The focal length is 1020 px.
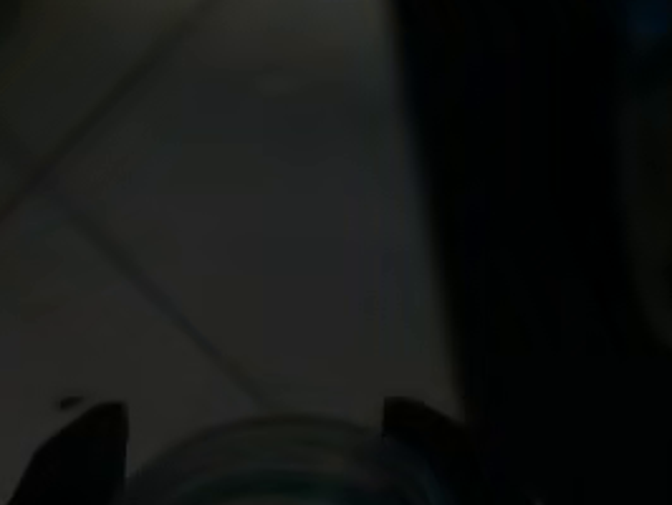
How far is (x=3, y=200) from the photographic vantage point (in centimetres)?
63.0

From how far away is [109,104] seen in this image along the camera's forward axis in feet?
1.994

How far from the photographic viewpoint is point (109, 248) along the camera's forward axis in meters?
0.640

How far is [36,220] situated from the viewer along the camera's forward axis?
0.635m

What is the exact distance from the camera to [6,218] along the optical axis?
634mm

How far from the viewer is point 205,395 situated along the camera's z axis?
0.670 metres

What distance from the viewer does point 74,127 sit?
0.614m

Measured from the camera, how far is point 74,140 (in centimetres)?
61.6

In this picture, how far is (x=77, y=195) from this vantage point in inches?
24.76

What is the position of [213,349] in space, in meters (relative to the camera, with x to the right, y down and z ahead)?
(-0.079, 0.062, 0.660)

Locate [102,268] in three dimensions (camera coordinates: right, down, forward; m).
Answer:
(-0.149, 0.009, 0.644)
